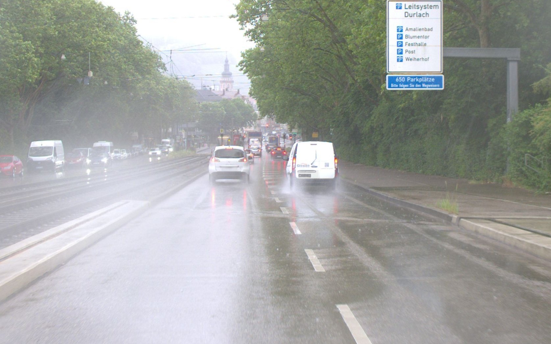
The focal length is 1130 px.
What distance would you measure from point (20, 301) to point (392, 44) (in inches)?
1125

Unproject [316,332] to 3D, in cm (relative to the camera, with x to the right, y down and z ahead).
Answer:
(34, 132, 933)

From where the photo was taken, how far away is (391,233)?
1526 inches

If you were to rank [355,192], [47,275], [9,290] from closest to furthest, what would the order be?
[9,290], [47,275], [355,192]

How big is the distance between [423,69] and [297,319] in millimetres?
29172

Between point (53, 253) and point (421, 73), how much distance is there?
25.8 meters

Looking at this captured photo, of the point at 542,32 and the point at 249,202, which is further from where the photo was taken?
the point at 249,202

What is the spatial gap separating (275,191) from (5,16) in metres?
33.6

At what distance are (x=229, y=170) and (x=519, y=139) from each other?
14819 millimetres

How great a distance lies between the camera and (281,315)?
10.2m

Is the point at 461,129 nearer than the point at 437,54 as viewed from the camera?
No

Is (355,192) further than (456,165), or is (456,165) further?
(456,165)

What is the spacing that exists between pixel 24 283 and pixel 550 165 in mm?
27030

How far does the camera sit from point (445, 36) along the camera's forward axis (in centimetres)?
3836

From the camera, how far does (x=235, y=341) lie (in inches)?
343

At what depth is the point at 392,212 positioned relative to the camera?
127 feet

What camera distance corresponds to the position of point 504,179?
38.9m

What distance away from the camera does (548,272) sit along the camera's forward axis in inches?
562

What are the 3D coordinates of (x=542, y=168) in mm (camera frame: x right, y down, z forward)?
(8489, -102, 35878)

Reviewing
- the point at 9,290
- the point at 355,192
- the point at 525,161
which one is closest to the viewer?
the point at 9,290

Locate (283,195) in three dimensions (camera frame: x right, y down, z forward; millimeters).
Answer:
(272, 810, 38881)

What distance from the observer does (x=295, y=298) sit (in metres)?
11.4

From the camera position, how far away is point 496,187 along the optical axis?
38.1m
